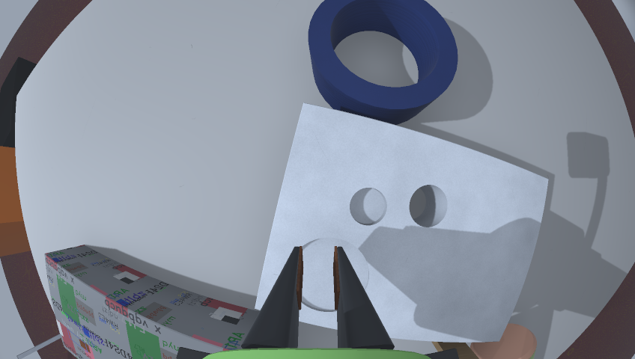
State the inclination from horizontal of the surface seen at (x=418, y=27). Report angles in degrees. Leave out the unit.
90
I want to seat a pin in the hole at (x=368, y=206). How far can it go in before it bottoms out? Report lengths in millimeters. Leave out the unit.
7
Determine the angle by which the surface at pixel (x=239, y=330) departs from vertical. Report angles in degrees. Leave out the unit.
0
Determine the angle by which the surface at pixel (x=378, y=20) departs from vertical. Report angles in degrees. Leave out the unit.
0
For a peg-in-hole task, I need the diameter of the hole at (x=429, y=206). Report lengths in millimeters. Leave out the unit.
27
